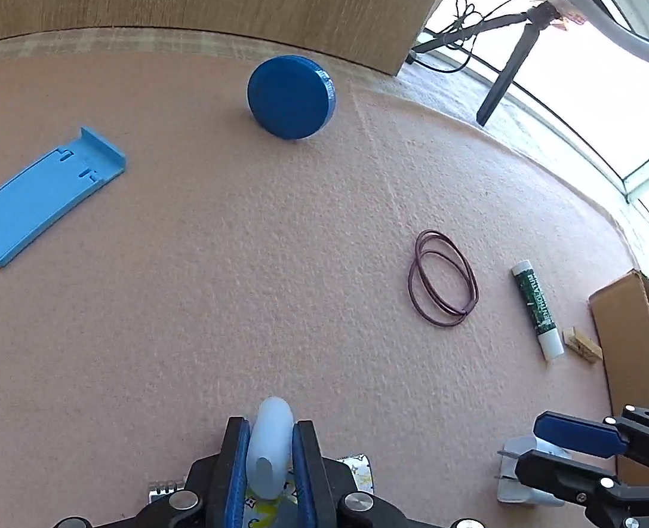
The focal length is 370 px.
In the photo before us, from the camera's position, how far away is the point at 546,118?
575 mm

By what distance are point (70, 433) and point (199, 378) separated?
0.171ft

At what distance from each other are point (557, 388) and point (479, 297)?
0.096 metres

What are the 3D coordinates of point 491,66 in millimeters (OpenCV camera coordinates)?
(283, -336, 502)

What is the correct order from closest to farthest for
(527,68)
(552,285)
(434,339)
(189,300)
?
1. (189,300)
2. (434,339)
3. (552,285)
4. (527,68)

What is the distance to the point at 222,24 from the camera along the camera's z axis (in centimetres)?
25.3

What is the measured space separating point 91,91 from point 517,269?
11.84 inches

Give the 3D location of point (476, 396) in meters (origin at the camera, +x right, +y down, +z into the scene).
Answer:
(0.083, 0.066, 0.175)

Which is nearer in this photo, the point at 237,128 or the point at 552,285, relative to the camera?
the point at 237,128

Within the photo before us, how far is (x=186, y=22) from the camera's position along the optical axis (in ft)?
0.792

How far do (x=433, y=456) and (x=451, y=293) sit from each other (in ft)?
0.300

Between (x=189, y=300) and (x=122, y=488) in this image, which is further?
(x=189, y=300)

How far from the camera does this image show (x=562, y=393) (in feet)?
0.706

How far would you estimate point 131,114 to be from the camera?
174mm

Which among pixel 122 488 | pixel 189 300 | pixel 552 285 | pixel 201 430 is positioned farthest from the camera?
pixel 552 285

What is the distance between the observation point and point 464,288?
0.687 ft

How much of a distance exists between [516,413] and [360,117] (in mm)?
221

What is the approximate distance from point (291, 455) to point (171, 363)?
5.5 cm

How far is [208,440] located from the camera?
112 millimetres

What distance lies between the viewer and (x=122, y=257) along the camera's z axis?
0.132m

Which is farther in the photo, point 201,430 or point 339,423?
point 339,423

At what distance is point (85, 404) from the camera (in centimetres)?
9.9

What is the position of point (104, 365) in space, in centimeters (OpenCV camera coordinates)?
(-7.8, 3.4, 10.9)
